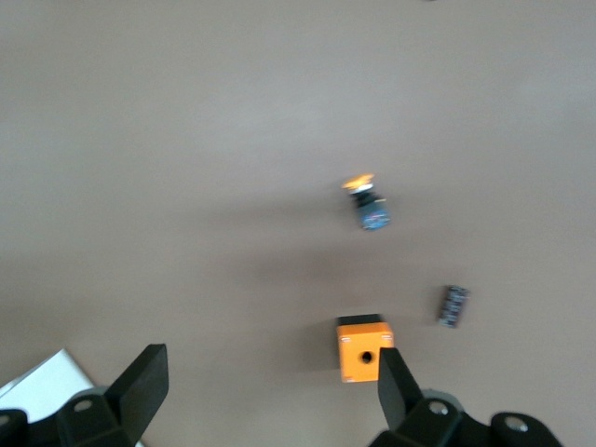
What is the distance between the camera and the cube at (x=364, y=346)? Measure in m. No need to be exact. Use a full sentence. Seen from the camera, the cube at (x=364, y=346) lies at a depth of 0.52 meters.
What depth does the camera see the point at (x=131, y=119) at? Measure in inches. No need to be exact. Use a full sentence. The range from the camera to the point at (x=131, y=119) is 20 inches.
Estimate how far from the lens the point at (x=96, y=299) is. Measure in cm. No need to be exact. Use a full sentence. The point at (x=96, y=299) lies at roughly 57 centimeters from the camera.
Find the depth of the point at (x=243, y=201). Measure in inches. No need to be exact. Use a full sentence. Looking through the camera, the point at (x=243, y=201) is about 21 inches away.
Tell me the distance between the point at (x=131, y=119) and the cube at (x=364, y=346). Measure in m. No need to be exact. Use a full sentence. Going straight from the point at (x=131, y=119) to the cube at (x=364, y=346) covers 0.47 meters.
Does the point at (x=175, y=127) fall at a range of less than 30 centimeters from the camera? No.
